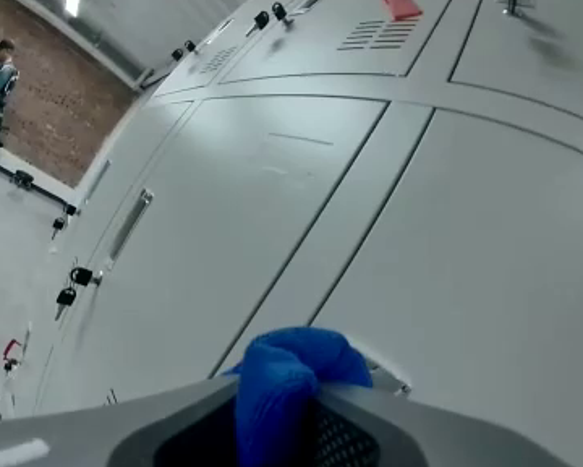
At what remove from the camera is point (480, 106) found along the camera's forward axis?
0.112 meters

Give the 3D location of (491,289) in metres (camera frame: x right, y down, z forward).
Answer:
(0.078, 0.020, 0.080)

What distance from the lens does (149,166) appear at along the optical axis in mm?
279

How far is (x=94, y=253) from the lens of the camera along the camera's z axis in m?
0.275

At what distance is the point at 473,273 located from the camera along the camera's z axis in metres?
0.086

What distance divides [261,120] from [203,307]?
152 mm

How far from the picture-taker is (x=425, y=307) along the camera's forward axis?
3.51 inches

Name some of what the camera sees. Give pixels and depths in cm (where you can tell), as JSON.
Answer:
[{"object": "cloth", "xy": [277, 406], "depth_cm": 7.6}, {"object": "door", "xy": [561, 284]}]

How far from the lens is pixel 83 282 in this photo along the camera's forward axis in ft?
0.797

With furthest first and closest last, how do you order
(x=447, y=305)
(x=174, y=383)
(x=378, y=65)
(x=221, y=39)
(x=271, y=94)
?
(x=221, y=39) → (x=271, y=94) → (x=378, y=65) → (x=174, y=383) → (x=447, y=305)

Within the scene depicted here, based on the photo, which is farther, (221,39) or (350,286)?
(221,39)

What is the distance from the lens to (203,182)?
198mm

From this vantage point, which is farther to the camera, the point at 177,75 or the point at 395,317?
the point at 177,75

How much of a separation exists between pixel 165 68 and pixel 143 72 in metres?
0.851

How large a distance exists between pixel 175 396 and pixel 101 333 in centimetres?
19.7

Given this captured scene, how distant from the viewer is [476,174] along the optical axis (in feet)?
0.328

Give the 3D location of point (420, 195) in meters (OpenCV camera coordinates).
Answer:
(0.060, -0.018, 0.109)

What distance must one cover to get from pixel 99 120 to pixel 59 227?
4467 mm
